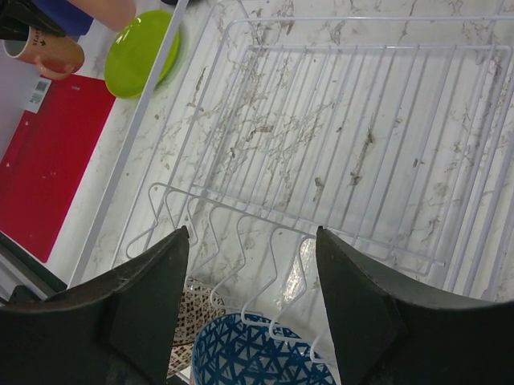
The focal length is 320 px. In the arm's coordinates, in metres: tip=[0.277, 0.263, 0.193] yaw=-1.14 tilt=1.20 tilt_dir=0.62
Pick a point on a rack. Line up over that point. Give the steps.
Rack: pixel (337, 136)
Spot straight below the gripper: (333, 262)
Offset right in the picture ≈ 0.016 m
Offset up in the picture ≈ 0.129 m
Picture right, in the arm's axes = (cos(yaw), sin(yaw)) = (cos(-1.14), sin(-1.14)) = (0.418, -0.909)
Picture up, in the arm's axes = (-sin(yaw), cos(yaw)) = (0.909, 0.418)
Move = offset right × picture right + offset up × picture up = 0.016 × (0.418, -0.909) + 0.129 × (0.909, 0.418) = (0.124, 0.039) m
Target = tip + move = (0.277, 0.263) + (0.124, 0.039) = (0.401, 0.302) m
Distance to move = √(0.124² + 0.039²) = 0.130 m
Lined up before the move (within 0.02 m)? 0.130 ≥ 0.02, so no
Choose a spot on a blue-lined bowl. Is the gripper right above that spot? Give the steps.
Blue-lined bowl: pixel (257, 358)
Spot straight below the gripper: (333, 262)
Offset right in the picture ≈ -0.066 m
Offset up in the picture ≈ -0.083 m
Picture right, in the arm's axes = (cos(yaw), sin(yaw)) = (cos(-1.14), sin(-1.14)) = (0.418, -0.909)
Picture up, in the arm's axes = (-sin(yaw), cos(yaw)) = (0.909, 0.418)
Move = offset right × picture right + offset up × picture up = -0.066 × (0.418, -0.909) + (-0.083) × (0.909, 0.418) = (-0.103, 0.025) m
Target = tip + move = (0.277, 0.263) + (-0.103, 0.025) = (0.174, 0.288) m
Distance to move = √((-0.103)² + 0.025²) = 0.106 m
Lined up (within 0.02 m)? 0.106 ≥ 0.02, so no
